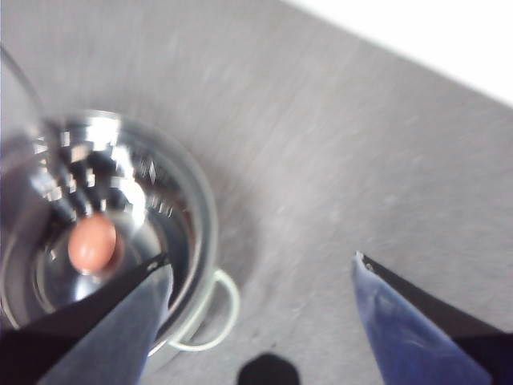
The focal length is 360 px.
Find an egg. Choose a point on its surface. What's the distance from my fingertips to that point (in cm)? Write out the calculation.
Where the fingertips would meet: pixel (262, 261), depth ≈ 13.4 cm
Egg: pixel (92, 243), depth ≈ 36.2 cm
Ahead = object depth − fingertip depth = 36.2 − 13.4 = 22.8 cm
Right of the fingertips ≈ -17.0 cm
Down from the fingertips ≈ 2.6 cm
Distance = √(ahead² + right² + down²) = √(22.8² + (-17.0)² + 2.6²) = 28.6 cm
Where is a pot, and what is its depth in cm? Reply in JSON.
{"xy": [204, 208], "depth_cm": 32.5}
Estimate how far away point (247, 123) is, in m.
0.530
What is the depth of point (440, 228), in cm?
50.4
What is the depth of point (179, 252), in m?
0.379
